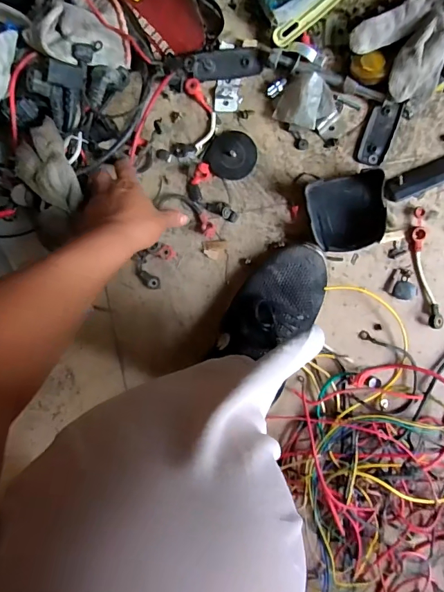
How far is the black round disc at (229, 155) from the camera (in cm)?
51.9
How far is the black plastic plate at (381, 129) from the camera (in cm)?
49.4
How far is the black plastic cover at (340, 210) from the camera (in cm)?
49.1
